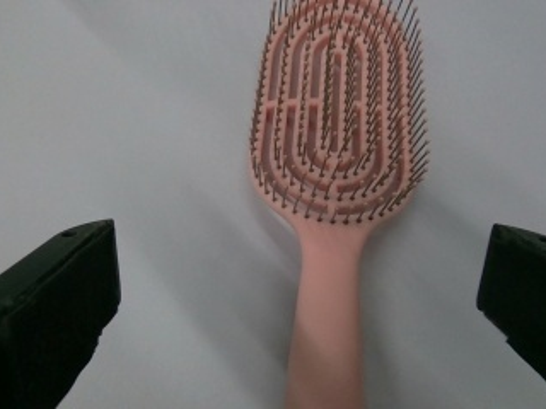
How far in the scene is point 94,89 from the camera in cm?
18.0

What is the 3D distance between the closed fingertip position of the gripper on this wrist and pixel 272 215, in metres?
0.045

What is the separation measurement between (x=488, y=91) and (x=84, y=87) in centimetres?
19.4

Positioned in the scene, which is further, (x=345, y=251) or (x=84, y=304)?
(x=345, y=251)

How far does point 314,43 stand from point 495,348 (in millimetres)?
146

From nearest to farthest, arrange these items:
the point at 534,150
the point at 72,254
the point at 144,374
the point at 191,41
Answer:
1. the point at 72,254
2. the point at 144,374
3. the point at 534,150
4. the point at 191,41

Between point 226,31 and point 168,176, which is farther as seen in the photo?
point 226,31

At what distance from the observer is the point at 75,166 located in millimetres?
166

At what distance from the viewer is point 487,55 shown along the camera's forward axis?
0.180 metres

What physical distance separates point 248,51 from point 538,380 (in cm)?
18.3

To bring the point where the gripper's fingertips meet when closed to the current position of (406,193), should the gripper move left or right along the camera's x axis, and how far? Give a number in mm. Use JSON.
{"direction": "right", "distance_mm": 48}

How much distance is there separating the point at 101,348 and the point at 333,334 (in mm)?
90

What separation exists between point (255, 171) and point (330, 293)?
60mm

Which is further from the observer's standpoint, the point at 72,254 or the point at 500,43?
the point at 500,43

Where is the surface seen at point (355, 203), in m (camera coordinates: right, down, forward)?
(0.031, 0.000, 0.142)

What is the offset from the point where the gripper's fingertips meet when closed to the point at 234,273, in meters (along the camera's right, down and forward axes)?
(-0.020, 0.019, 0.036)

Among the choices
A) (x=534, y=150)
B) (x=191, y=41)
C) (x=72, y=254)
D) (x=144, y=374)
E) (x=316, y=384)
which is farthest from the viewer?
(x=191, y=41)

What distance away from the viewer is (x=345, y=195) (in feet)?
0.471

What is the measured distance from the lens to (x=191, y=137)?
0.557 feet

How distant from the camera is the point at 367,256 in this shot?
0.493ft

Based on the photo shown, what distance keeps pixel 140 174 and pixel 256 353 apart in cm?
9.1

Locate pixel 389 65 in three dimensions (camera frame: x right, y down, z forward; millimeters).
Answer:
(53, -63, 171)

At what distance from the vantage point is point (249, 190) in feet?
0.527

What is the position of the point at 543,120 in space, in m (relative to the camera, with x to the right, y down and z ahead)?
(0.120, -0.038, 0.168)

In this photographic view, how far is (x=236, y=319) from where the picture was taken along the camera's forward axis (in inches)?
5.64

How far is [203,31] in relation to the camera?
0.190 meters

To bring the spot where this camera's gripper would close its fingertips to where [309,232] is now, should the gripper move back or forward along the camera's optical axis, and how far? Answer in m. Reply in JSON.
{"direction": "forward", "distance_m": 0.023}
